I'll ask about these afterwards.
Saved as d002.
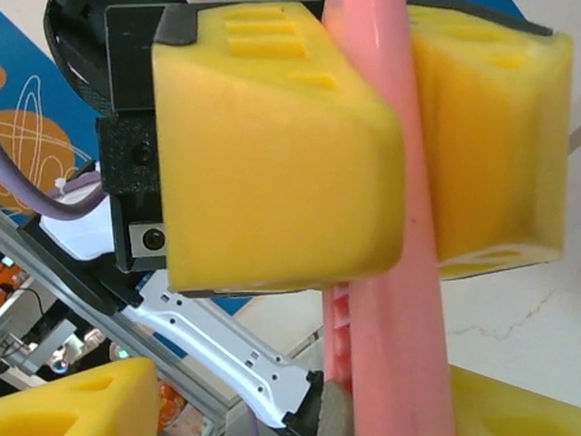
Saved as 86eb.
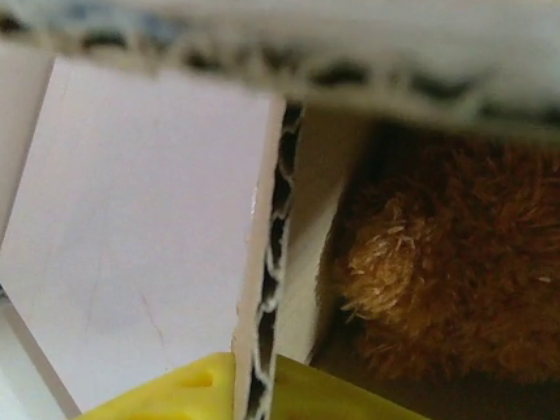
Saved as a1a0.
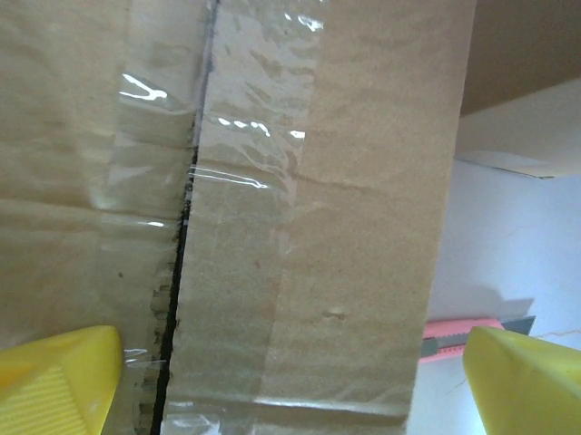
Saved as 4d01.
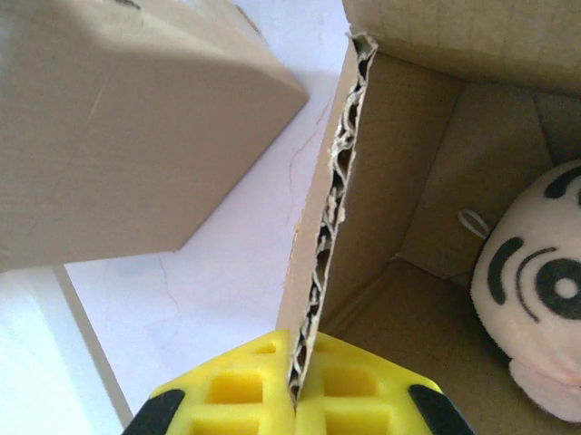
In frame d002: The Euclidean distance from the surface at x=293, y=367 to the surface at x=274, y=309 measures 34.5 centimetres.
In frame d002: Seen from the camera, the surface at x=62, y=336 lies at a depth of 89.9 centimetres.
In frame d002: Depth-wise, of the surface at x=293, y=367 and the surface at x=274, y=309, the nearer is the surface at x=293, y=367.
